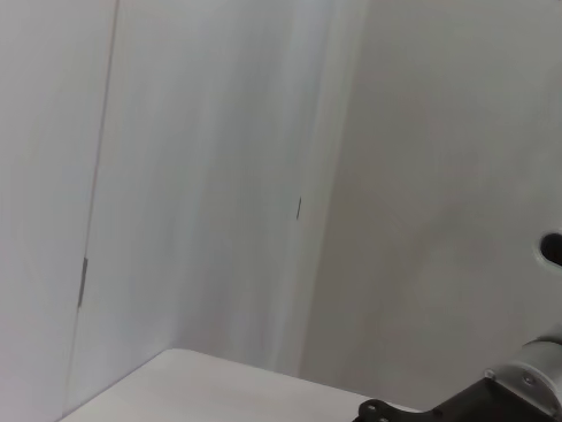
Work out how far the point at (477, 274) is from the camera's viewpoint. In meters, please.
The distance from the camera to the point at (477, 274) is 1.50m.
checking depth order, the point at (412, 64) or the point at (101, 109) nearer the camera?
Of the point at (412, 64) and the point at (101, 109), the one in front from the camera's view is the point at (101, 109).
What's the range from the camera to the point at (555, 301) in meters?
The distance between the lens and the point at (555, 301) is 1.48m.
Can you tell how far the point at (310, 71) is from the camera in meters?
Measured from the camera, the point at (310, 71) is 1.14m away.
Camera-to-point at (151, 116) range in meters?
Seen from the camera, the point at (151, 116) lies at a depth of 0.63m.
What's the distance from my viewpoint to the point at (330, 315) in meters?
The photo places the point at (330, 315) at a depth of 1.57m.
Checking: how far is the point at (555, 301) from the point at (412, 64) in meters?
The actual distance between the point at (555, 301) and the point at (412, 64) is close to 0.58m.
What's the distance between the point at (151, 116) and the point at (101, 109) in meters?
The point at (101, 109) lies at a distance from the point at (151, 116) of about 0.09m.
